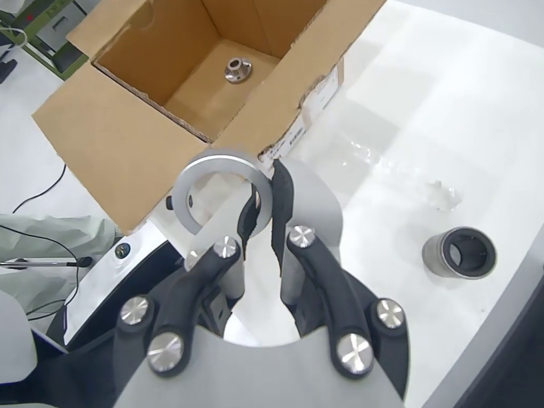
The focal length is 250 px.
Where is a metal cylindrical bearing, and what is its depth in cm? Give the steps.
Pixel: (463, 253)
Edges: (459, 227), (459, 277)
Apparent size = 277 - 227 = 50 px
Physical size ≈ 4.9 cm
Depth = focal length · physical size / apparent size = 250 · 4.9 / 50 = 24.5 cm
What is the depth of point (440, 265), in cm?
25.2
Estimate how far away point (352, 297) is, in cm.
7.0
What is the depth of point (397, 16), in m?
0.426
